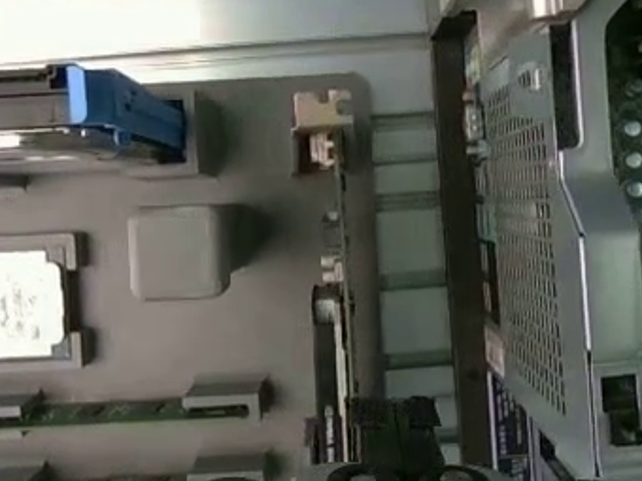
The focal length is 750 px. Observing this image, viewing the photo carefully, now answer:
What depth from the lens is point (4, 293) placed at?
1.171 feet

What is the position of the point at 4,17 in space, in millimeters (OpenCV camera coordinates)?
(-158, -112, 371)

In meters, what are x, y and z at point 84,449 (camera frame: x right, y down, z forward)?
(-0.116, 0.103, 0.374)

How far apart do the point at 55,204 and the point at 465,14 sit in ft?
0.702

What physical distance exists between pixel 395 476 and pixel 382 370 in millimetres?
266

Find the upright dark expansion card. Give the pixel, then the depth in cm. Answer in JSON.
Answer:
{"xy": [337, 306], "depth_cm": 29.6}

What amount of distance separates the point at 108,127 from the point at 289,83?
0.152m

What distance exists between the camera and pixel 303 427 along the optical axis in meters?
0.368

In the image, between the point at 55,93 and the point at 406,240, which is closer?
the point at 55,93

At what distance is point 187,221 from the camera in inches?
8.99

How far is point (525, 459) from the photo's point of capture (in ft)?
1.169

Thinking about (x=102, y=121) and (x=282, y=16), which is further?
(x=282, y=16)

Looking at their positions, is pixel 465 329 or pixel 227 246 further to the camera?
pixel 465 329

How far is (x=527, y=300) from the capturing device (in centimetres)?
26.8

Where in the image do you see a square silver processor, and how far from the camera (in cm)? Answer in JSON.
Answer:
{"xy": [17, 306], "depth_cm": 35.7}

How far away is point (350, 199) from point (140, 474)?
0.171 m

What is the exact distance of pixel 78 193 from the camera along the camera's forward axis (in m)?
0.366

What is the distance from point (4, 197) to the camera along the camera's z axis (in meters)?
0.367

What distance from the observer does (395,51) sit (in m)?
0.366
